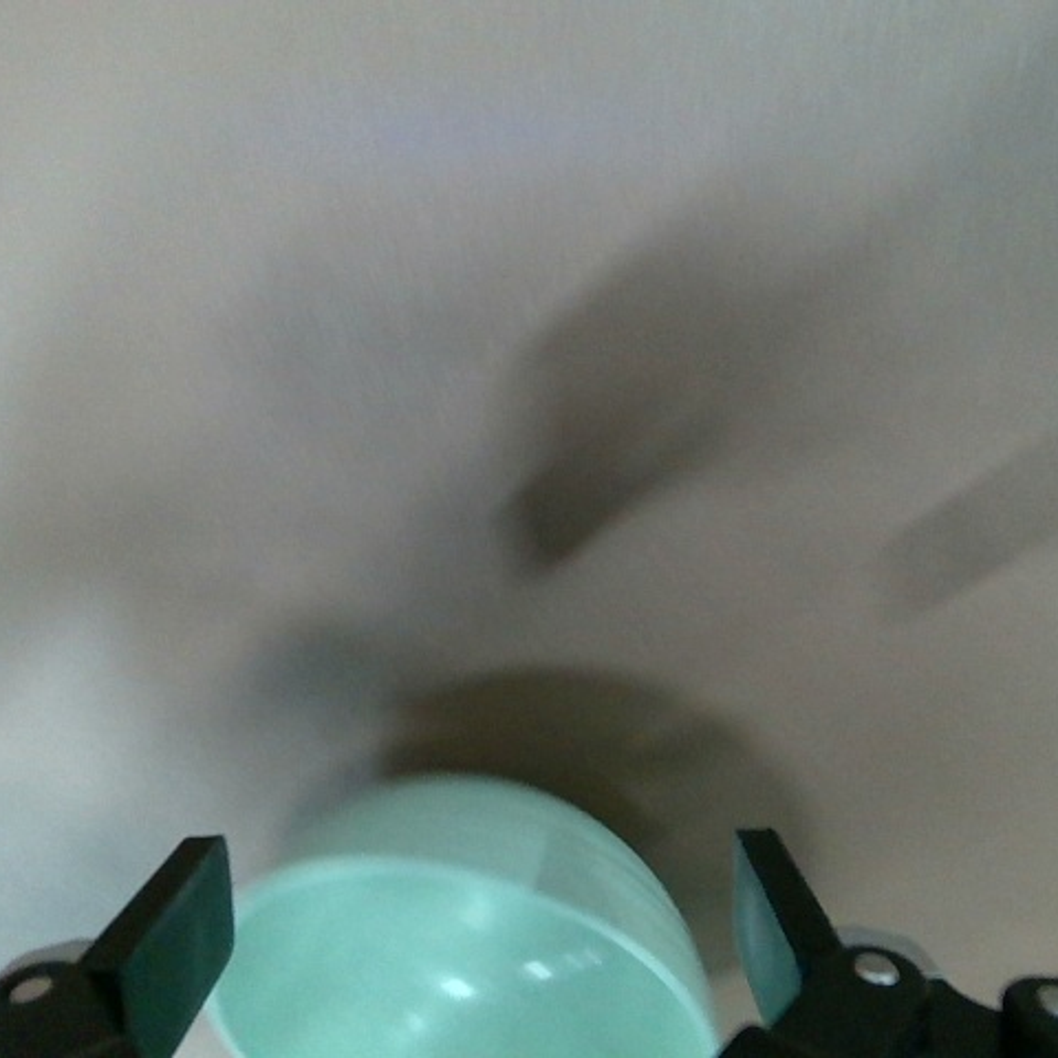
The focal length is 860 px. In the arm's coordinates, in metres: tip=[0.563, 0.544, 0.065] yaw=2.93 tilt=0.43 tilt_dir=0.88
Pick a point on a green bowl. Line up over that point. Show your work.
Green bowl: pixel (402, 946)
Spot straight below the gripper: (555, 635)
Error right in the picture ≈ -0.037 m
Error up in the picture ≈ -0.087 m
Picture right, in the arm's axes = (cos(yaw), sin(yaw)) = (cos(2.93), sin(2.93)) = (-0.978, 0.210)
Picture up, in the arm's axes = (-sin(yaw), cos(yaw)) = (-0.210, -0.978)
Move = error right * picture right + error up * picture up = -0.037 * (-0.978, 0.210) + (-0.087) * (-0.210, -0.978) = (0.054, 0.077) m
New position = tip + move = (0.563, 0.544) + (0.054, 0.077) = (0.617, 0.621) m
Distance to move = sqrt(0.054^2 + 0.077^2) = 0.094 m
Lined up to begin with (within 0.02 m)? 0.094 >= 0.02, so no
